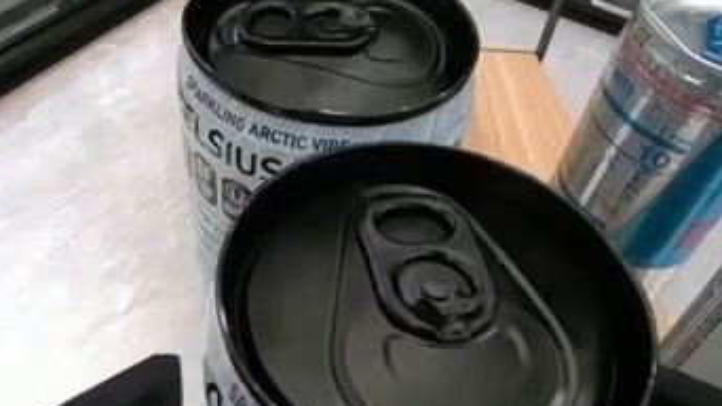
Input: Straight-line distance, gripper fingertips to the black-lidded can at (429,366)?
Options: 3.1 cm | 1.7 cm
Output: 3.1 cm
